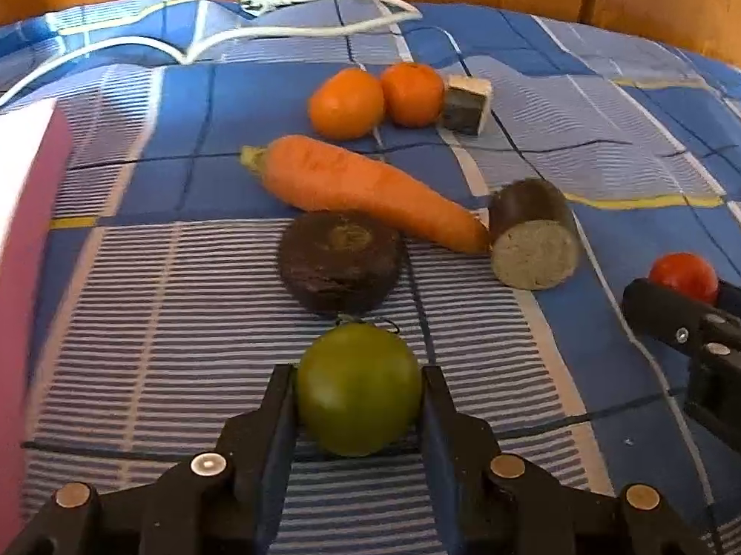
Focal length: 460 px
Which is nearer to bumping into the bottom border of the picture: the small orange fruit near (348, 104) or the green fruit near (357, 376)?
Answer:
The green fruit
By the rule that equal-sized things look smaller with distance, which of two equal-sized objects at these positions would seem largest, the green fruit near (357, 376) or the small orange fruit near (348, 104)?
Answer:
The green fruit
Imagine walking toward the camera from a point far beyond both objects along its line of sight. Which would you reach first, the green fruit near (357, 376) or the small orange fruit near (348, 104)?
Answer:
The small orange fruit
